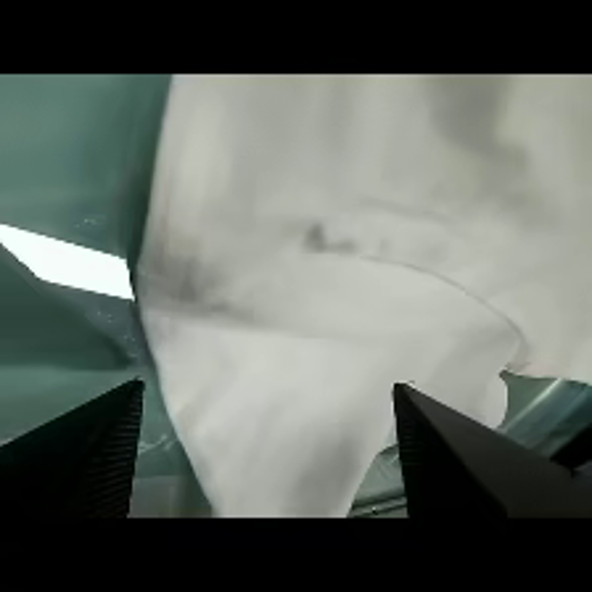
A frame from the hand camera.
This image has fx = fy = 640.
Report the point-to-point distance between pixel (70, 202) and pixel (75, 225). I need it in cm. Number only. 0.7
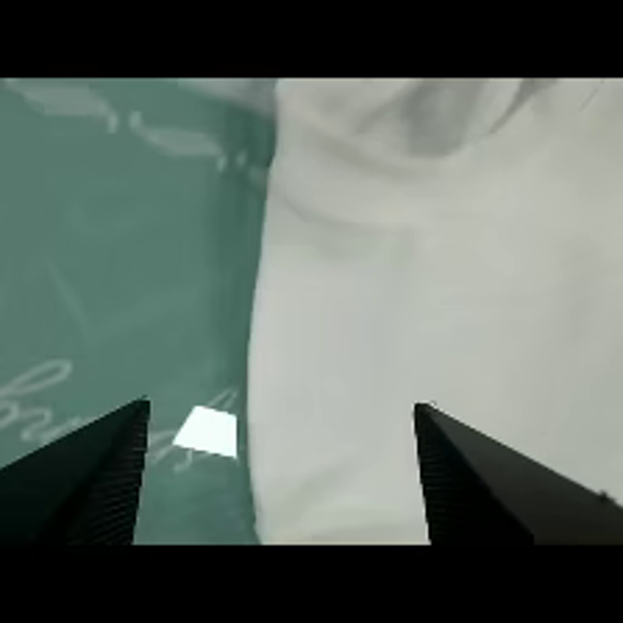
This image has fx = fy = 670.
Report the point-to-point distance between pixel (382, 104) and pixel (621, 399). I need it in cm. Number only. 22.5
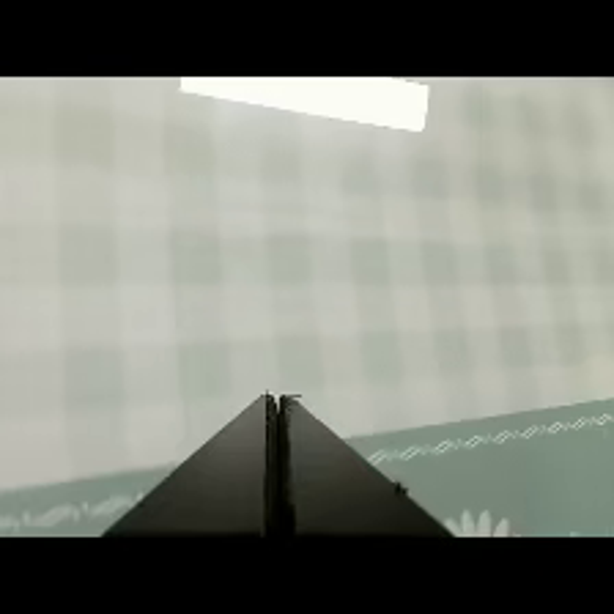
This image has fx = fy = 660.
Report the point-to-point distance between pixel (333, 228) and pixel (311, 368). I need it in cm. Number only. 12.0
